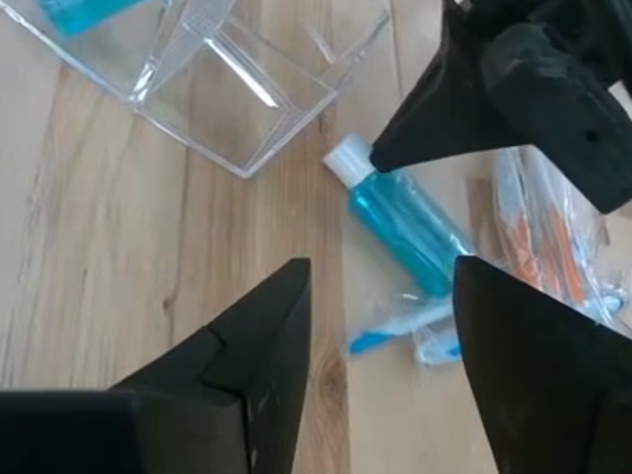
If the gripper moves 2.7 inches in the direction it points, is it still short of the blue tubes seen at (412, 227), or not?
Answer:
Yes.
Estimate the left/right move needed to align the gripper with the blue tubes seen at (412, 227). In inches, please. Roughly is fine. Spell it out.
Answer:
Right one inch.
